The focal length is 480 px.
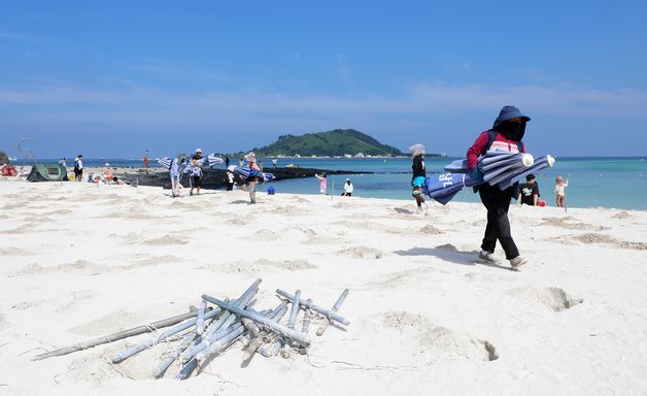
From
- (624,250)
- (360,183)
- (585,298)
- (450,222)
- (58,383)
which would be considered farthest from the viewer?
(360,183)

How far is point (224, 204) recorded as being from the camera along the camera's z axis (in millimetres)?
15734

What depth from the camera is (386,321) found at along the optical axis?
168 inches

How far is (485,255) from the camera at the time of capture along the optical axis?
21.9ft

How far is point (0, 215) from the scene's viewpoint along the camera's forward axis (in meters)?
12.8

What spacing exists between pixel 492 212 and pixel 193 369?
4.37m

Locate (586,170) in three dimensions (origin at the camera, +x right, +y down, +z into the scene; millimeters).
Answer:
(35613, -3694, 65438)

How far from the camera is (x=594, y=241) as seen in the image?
8.06 metres

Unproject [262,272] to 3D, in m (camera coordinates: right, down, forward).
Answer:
(-0.77, 0.94, 6.10)

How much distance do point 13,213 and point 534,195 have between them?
15788 millimetres

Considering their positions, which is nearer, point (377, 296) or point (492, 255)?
point (377, 296)

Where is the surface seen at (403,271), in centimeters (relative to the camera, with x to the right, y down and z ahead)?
(100, 92, 606)

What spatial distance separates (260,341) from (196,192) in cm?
1830

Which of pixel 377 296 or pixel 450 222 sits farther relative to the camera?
pixel 450 222

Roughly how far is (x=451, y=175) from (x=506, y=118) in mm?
1035

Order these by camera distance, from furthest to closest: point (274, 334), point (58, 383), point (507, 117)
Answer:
point (507, 117)
point (274, 334)
point (58, 383)

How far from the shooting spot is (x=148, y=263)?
6.78m

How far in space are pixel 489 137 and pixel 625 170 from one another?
2676 inches

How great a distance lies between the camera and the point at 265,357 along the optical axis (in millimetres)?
3662

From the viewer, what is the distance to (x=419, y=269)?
6.03m

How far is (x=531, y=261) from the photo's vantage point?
6680mm

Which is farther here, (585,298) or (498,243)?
(498,243)

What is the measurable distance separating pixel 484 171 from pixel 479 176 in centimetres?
16
